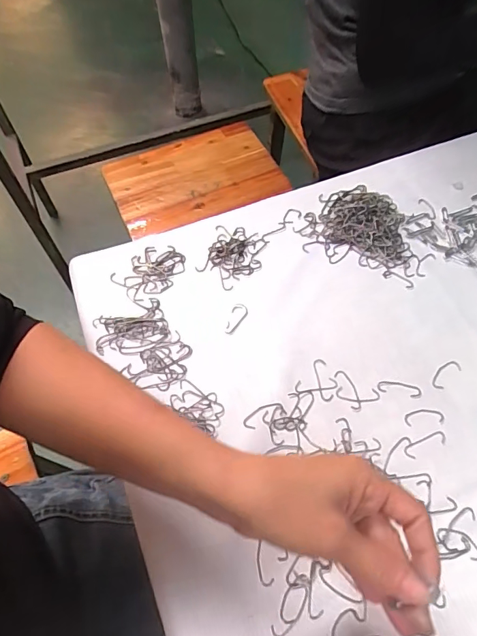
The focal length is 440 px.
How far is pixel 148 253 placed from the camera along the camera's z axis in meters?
0.512

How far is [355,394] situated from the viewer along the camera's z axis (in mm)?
428

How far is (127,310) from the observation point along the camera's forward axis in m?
0.474

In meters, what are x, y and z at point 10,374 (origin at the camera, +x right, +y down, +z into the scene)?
(-0.142, 0.036, 0.278)

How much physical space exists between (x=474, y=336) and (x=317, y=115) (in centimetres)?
47.6

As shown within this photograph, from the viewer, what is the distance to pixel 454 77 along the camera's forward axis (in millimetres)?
638

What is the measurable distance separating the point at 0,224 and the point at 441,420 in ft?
5.563

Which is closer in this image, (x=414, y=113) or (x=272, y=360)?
(x=272, y=360)

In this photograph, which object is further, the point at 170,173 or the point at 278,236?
the point at 170,173

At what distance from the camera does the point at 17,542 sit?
1.214 feet

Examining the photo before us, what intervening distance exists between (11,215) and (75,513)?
4.820 ft

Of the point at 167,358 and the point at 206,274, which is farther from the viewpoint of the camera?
the point at 206,274

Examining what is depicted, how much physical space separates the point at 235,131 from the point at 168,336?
564 mm

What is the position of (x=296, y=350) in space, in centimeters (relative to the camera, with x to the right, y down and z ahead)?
(5.8, 3.3, 45.0)

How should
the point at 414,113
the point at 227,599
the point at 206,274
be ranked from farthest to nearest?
the point at 414,113
the point at 206,274
the point at 227,599

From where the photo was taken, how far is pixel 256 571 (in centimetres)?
35.2

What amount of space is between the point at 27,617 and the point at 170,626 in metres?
0.120

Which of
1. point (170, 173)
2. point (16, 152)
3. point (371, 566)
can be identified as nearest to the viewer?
point (371, 566)

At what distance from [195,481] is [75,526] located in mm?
228

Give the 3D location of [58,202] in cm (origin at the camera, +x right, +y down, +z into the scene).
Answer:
(-63.6, -40.9, 157.6)

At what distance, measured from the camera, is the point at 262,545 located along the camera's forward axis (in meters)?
0.359

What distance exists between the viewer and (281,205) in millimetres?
544

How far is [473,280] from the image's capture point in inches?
19.27
